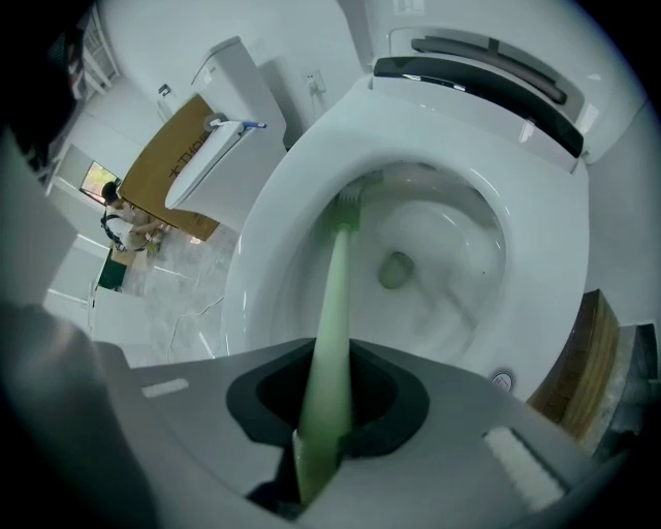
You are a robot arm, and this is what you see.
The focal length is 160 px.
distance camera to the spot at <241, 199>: 56.2cm
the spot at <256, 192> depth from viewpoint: 59.7cm
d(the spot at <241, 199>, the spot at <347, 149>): 57.7cm
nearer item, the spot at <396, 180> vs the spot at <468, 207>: the spot at <468, 207>
